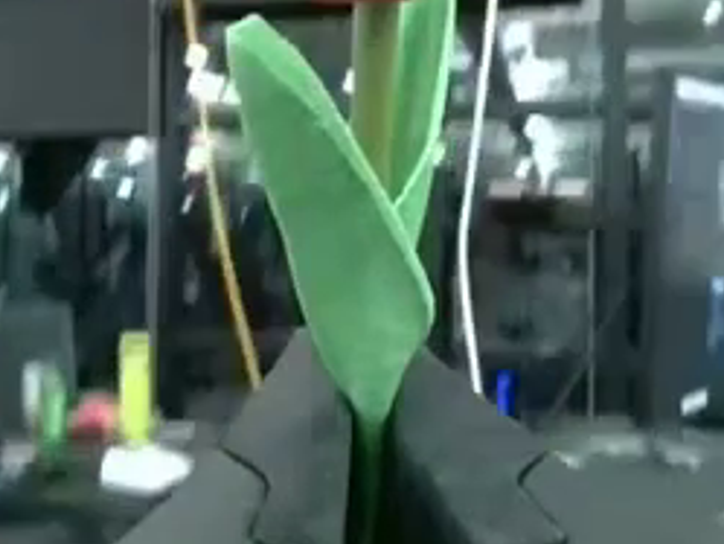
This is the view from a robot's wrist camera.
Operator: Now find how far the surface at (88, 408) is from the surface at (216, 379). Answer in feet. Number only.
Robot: 2.7
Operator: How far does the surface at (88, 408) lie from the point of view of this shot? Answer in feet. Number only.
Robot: 7.9
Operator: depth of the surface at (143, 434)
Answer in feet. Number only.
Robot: 7.1
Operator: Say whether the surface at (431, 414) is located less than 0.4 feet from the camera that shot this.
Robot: Yes.
